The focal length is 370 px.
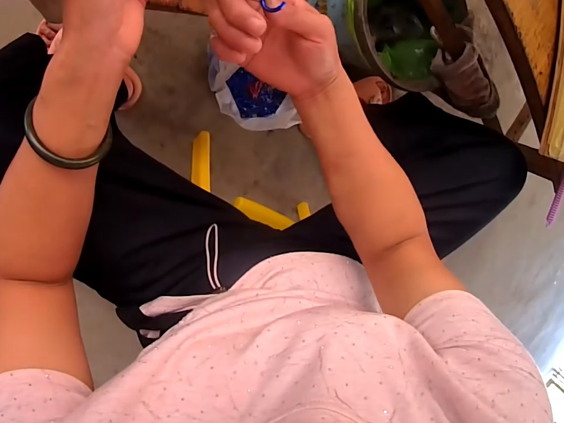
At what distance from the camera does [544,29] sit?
0.388m

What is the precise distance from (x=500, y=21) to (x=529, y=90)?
0.131m

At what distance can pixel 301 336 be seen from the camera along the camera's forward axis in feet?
0.813

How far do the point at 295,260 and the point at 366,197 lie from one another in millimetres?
114

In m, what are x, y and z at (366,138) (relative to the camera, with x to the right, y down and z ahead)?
(0.083, -0.069, 0.342)

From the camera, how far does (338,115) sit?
0.329 metres

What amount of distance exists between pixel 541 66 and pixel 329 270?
42.8 cm

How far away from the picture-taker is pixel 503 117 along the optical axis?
4.036ft

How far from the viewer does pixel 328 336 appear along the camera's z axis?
24.3cm

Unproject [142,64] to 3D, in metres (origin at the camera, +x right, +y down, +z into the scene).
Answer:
(-0.285, -0.297, 0.663)

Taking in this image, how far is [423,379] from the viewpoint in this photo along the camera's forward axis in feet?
0.736

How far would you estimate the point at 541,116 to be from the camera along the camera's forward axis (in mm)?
458

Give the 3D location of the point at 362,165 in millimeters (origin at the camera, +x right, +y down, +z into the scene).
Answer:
(79, -43, 347)

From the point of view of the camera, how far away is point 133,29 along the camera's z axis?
0.217 m

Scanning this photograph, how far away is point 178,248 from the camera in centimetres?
40.9
